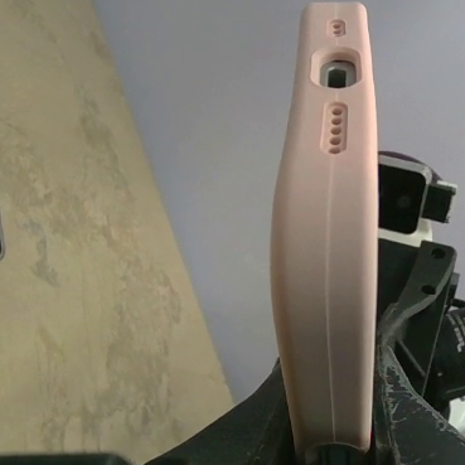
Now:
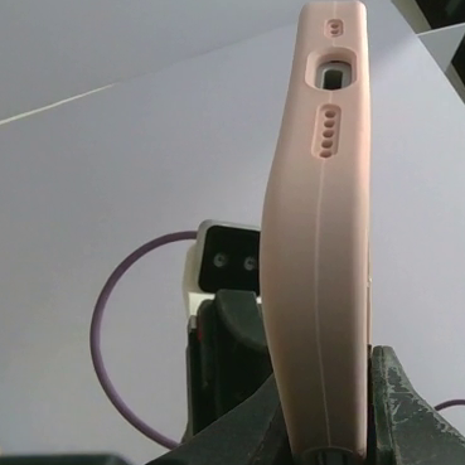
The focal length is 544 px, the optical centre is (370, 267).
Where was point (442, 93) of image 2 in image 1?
out of view
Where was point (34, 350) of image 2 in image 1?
[206, 169]
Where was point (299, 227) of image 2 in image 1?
moved
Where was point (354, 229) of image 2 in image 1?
moved
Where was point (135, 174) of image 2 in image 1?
out of view
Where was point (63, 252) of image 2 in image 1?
[236, 74]
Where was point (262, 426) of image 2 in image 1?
on the gripper
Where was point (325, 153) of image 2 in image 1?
moved
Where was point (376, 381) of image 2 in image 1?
on the gripper
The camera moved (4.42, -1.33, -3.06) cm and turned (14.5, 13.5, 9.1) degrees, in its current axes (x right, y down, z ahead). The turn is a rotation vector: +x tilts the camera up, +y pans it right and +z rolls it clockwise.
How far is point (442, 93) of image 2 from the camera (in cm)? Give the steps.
In image 1: out of view, so can't triangulate
Depth ≈ 101.0 cm
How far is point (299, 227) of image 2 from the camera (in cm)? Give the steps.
In image 1: it moved, so can't triangulate
Depth ≈ 6.9 cm
